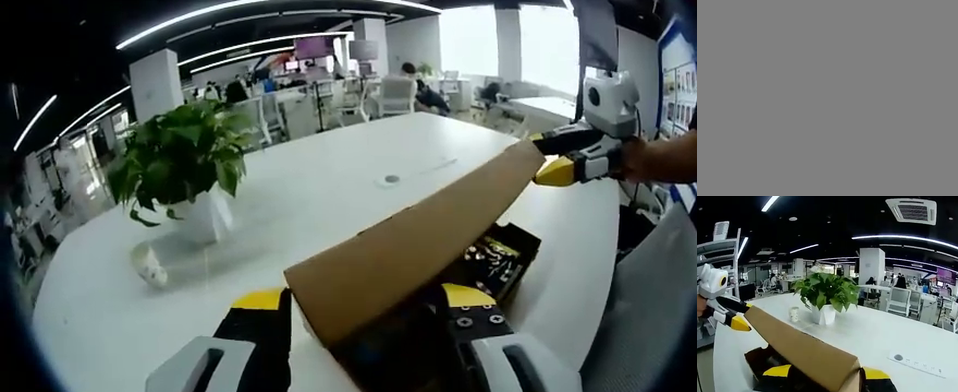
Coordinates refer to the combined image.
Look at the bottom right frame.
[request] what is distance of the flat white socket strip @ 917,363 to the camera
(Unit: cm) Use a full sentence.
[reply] Relative to the camera, the flat white socket strip @ 917,363 sits at a depth of 29.7 centimetres.
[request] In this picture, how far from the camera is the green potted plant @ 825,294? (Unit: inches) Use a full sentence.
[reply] The range from the camera to the green potted plant @ 825,294 is 23.9 inches.
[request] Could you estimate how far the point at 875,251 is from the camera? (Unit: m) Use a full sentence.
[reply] The point at 875,251 has a depth from the camera of 4.755 metres.
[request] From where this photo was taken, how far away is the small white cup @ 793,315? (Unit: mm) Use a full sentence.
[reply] The camera sees the small white cup @ 793,315 at a depth of 692 millimetres.
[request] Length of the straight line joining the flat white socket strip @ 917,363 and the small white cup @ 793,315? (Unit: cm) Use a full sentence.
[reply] The Euclidean distance from the flat white socket strip @ 917,363 to the small white cup @ 793,315 measures 70.6 centimetres.
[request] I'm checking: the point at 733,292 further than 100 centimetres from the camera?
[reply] yep
